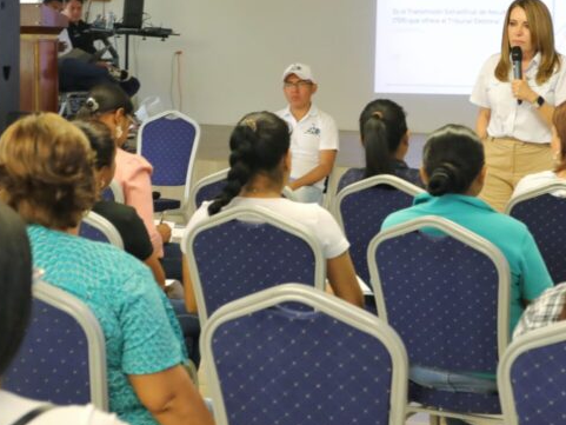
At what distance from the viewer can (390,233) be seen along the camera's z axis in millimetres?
3451

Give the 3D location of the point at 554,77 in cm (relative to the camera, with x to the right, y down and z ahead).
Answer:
(123, -61, 598)

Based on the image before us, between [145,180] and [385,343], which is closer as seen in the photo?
[385,343]

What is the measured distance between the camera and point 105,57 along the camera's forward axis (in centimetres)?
1444

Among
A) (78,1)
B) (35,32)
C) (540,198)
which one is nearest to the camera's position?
(540,198)

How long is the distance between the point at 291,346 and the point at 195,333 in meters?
1.62

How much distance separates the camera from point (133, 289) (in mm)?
2570

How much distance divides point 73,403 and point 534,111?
12.2 ft

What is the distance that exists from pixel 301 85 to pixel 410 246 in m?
4.29

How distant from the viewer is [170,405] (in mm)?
2540

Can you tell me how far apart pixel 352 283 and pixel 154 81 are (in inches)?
448

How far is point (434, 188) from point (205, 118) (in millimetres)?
11256

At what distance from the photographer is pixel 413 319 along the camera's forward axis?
3.56 m

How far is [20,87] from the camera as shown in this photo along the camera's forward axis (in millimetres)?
11316

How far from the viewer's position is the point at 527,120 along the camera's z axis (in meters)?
5.98

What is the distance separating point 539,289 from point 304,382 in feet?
3.70

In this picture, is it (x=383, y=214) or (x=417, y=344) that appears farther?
(x=383, y=214)

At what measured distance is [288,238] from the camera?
12.0 ft

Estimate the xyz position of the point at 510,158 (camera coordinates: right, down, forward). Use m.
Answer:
(1.03, -0.24, 5.98)

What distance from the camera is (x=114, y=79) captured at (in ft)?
42.5

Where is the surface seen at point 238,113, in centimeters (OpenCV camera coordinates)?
(-49, -110, 1481)

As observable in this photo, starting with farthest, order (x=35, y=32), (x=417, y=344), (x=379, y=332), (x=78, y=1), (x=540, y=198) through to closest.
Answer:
(x=78, y=1) > (x=35, y=32) > (x=540, y=198) > (x=417, y=344) > (x=379, y=332)
